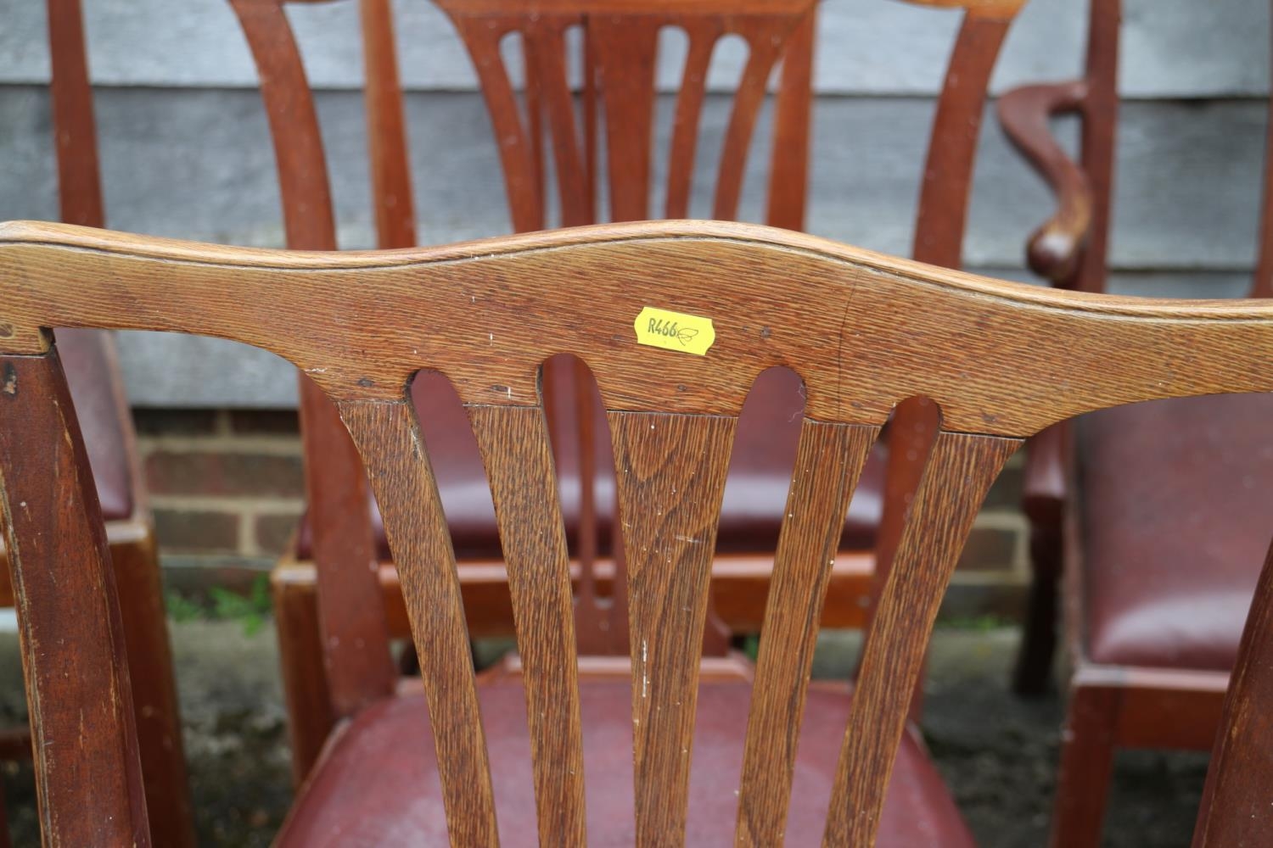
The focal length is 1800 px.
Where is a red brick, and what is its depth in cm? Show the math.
Location: (224, 473)
Edges: (147, 471), (303, 476)
Apparent size = sqrt((303 - 147)**2 + (476 - 471)**2) = 156 px
True size ~ 18.8 cm
Depth = focal length * true size / apparent size = 1800 * 18.8 / 156 = 216.9 cm
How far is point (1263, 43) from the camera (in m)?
1.895
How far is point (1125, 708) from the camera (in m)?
1.351
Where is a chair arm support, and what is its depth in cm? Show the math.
Location: (1054, 170)
Edges: (1036, 86), (1067, 281)
Apparent size = sqrt((1067 - 1036)**2 + (281 - 86)**2) = 197 px
True size ~ 16.6 cm
Depth = focal length * true size / apparent size = 1800 * 16.6 / 197 = 151.7 cm
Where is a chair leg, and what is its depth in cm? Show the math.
Location: (300, 670)
Edges: (285, 566), (303, 779)
Apparent size = sqrt((303 - 285)**2 + (779 - 566)**2) = 214 px
True size ~ 17.7 cm
Depth = focal length * true size / apparent size = 1800 * 17.7 / 214 = 148.9 cm
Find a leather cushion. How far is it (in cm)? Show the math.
Location: (741, 486)
Edges: (303, 521), (883, 476)
Apparent size = sqrt((883 - 303)**2 + (521 - 476)**2) = 582 px
True size ~ 48.0 cm
Depth = focal length * true size / apparent size = 1800 * 48.0 / 582 = 148.5 cm
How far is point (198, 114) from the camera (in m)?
1.953
